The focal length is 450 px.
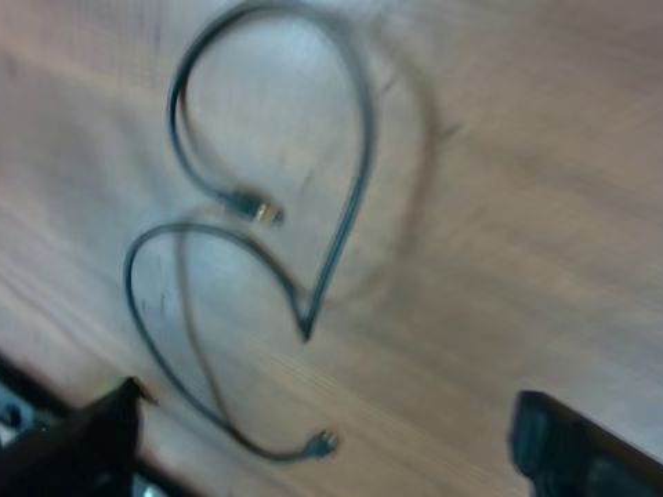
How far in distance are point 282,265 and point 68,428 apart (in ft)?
0.733

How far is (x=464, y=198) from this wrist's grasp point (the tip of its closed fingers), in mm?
162

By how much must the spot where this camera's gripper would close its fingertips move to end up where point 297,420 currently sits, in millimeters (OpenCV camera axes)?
(-26, 95, 243)

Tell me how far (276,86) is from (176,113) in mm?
79

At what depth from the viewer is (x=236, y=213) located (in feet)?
0.968

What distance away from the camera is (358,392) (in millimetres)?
303

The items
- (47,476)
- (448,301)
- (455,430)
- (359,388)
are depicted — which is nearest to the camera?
(47,476)

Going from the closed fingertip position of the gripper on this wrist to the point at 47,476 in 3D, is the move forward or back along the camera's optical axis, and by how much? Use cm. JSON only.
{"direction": "back", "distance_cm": 3.1}

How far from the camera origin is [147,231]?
1.107 ft

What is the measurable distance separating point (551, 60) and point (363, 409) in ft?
0.771

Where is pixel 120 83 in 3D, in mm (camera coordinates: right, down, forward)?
(-142, -111, 300)

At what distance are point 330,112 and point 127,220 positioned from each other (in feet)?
0.629

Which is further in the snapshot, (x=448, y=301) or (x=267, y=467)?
(x=267, y=467)

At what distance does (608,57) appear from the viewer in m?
0.184

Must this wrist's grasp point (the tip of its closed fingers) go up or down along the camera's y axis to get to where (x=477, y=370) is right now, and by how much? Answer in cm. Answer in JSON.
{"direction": "down", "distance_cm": 3.6}

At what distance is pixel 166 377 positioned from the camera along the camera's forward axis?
390 mm

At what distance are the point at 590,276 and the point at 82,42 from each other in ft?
1.130

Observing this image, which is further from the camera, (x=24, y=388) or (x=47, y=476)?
(x=24, y=388)

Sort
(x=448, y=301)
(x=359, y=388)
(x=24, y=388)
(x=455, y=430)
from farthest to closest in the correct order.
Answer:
(x=24, y=388) > (x=359, y=388) > (x=455, y=430) > (x=448, y=301)

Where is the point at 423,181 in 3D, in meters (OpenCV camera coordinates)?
(0.048, -0.035, 0.235)

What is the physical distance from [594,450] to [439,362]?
204mm

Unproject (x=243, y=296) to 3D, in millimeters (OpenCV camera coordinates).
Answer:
(-62, 34, 318)

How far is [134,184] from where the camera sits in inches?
12.85

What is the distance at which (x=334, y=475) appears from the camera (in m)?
0.342

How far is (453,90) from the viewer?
214 mm

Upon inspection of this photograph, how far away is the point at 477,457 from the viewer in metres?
0.280

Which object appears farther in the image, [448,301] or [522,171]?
[448,301]
